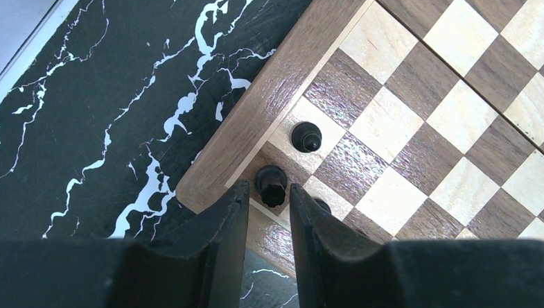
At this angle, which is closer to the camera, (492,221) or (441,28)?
(441,28)

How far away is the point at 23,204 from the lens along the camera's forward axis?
180 mm

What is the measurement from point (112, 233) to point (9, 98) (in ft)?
0.318

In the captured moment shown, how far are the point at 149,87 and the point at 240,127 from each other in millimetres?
63

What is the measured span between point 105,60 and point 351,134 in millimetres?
143

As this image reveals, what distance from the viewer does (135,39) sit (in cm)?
16.8

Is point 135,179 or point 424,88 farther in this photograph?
point 135,179

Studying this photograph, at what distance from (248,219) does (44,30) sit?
153 mm

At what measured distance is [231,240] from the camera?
3.48 inches

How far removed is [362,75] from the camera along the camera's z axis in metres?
0.153

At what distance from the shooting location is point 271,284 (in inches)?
7.84

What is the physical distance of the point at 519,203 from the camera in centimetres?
17.0

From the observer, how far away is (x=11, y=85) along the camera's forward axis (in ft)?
0.551

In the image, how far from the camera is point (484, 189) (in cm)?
16.8

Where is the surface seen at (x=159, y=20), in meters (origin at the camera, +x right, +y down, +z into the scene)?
(-0.063, -0.075, 0.167)

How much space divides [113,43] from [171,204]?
0.099 metres

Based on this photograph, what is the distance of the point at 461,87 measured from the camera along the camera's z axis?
157 millimetres

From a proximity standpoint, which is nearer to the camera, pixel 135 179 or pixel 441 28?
pixel 441 28

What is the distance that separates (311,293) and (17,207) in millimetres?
198

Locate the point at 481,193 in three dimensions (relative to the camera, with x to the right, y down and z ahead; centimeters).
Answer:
(11.9, 2.2, 16.8)

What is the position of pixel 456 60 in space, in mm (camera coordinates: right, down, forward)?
(96, -49, 154)
